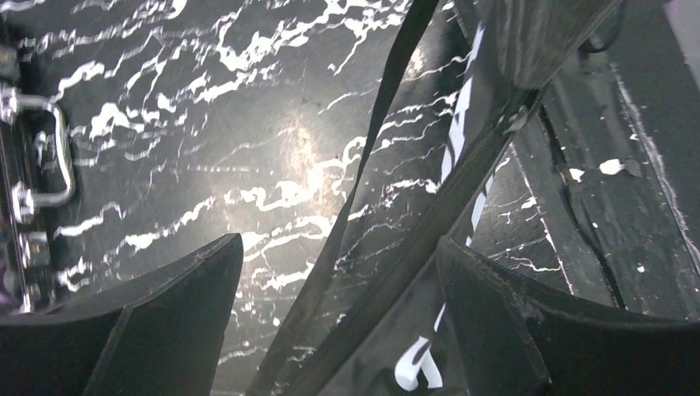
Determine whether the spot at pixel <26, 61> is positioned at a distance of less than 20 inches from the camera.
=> yes
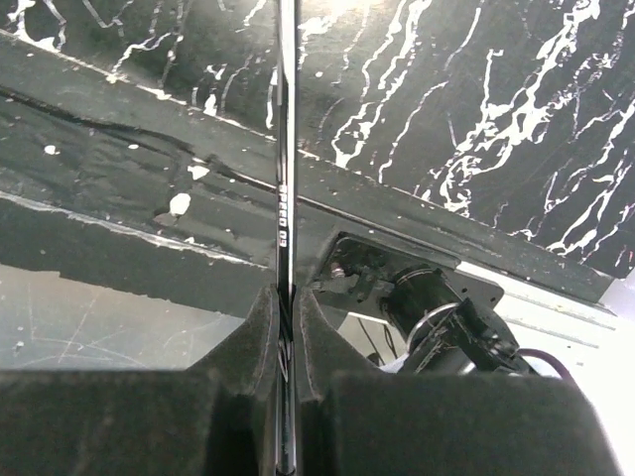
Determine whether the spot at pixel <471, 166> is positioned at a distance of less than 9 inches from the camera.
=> no
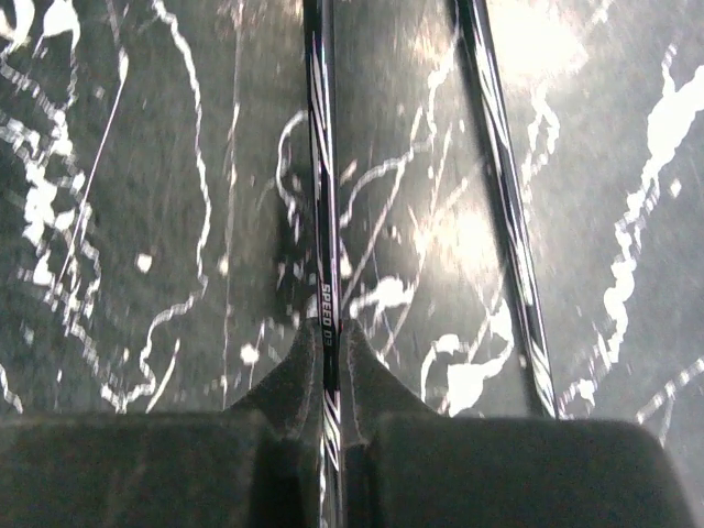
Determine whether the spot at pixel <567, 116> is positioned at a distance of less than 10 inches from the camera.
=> yes
